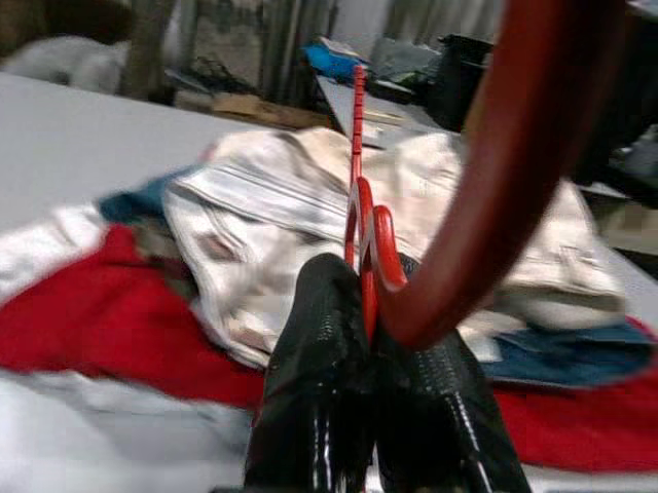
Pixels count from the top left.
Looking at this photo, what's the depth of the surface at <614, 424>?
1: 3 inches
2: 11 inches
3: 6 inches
2
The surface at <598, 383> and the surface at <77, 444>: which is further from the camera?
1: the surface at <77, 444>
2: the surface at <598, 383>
2
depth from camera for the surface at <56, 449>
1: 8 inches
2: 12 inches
1
